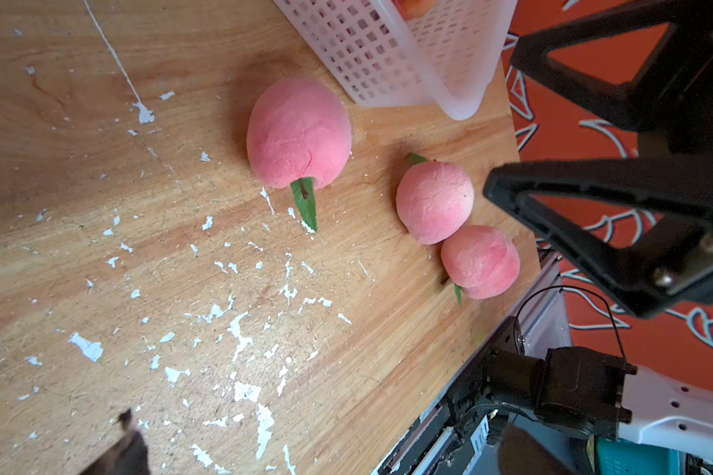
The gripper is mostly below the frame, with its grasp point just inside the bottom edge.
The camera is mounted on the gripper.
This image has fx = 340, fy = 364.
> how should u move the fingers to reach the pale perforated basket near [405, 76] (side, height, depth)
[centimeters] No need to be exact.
7 right, 9 up and 22 forward
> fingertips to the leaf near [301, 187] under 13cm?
nope
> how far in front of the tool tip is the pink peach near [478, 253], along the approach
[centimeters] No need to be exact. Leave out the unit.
26
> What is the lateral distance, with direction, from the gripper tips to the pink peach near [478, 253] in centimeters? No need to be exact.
18 right
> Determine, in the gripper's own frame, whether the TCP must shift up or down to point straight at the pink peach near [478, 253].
down
